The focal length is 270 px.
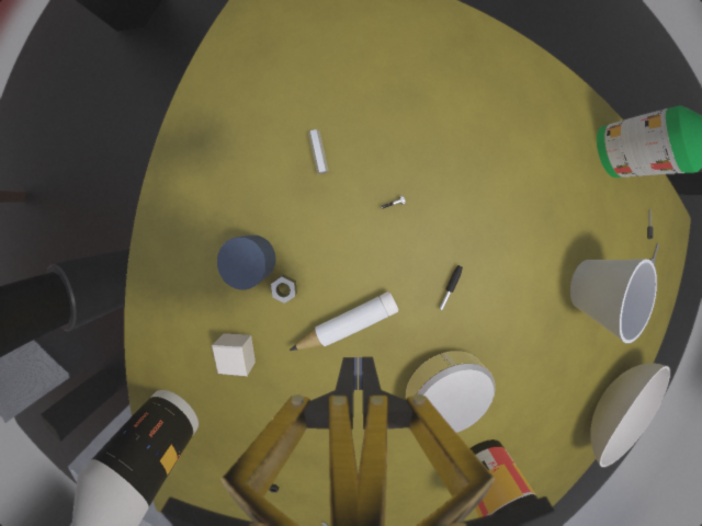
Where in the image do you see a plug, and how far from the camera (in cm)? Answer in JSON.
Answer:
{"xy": [451, 285], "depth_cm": 22.3}

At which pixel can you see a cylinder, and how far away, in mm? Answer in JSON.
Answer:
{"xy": [246, 261], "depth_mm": 189}

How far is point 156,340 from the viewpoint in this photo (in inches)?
9.05

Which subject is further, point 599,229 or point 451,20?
point 599,229

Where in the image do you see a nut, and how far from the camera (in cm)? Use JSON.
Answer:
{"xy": [279, 293], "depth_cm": 22.1}

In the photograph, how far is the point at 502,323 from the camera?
0.24 metres

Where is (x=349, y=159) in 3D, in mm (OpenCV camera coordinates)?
(-1, -85, 211)

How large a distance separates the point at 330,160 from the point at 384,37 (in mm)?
138

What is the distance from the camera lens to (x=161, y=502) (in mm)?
283

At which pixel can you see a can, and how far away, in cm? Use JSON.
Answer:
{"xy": [454, 387], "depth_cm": 20.8}

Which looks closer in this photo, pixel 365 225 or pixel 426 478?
pixel 365 225

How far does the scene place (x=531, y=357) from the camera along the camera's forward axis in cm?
24.7

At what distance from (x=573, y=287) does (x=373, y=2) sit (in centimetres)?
37.0

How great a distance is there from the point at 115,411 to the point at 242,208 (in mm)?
2142

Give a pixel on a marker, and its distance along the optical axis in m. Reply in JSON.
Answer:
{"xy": [349, 322], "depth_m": 0.213}

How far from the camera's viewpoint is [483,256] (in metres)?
0.23

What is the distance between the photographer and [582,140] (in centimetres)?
21.1

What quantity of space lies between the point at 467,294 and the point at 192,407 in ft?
1.04

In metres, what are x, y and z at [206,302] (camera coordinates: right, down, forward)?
(-0.133, 0.037, 0.225)

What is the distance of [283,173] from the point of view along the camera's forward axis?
211 millimetres

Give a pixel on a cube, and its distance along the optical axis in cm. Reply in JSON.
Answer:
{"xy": [234, 354], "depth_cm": 20.4}

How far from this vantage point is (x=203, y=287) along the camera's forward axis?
0.732ft

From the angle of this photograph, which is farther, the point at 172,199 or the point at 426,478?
the point at 426,478
